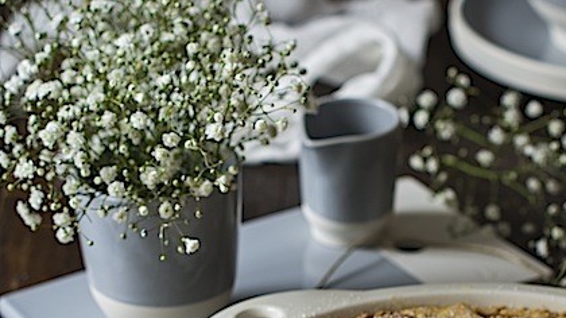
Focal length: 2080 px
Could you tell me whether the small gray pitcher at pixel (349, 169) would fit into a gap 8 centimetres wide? yes
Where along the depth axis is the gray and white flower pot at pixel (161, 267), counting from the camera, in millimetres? ~1088 millimetres
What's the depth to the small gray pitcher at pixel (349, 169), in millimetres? ~1187 millimetres
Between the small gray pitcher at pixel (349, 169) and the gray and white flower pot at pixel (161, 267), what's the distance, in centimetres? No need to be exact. ~15 centimetres
